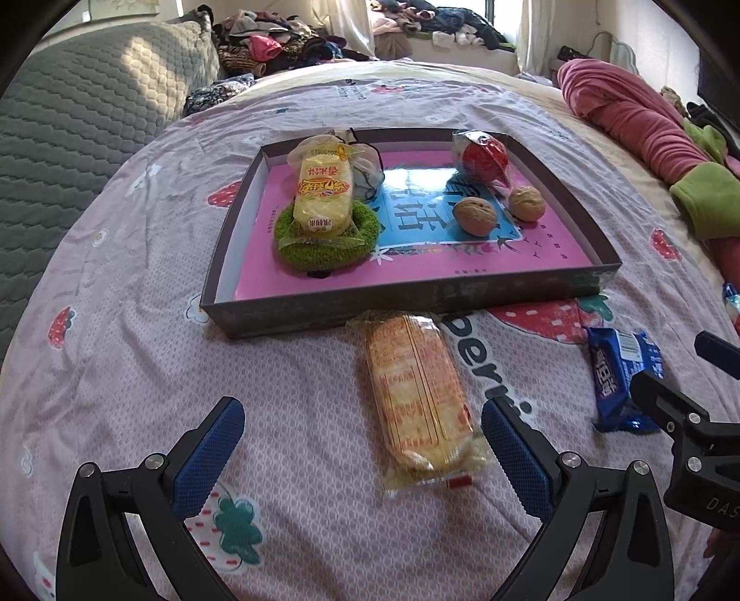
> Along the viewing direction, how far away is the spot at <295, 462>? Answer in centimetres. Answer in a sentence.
I'd say 12.6 cm.
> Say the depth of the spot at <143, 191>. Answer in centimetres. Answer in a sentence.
I'd estimate 31.0 cm.
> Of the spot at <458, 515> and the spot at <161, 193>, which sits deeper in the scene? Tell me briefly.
Probably the spot at <161, 193>.
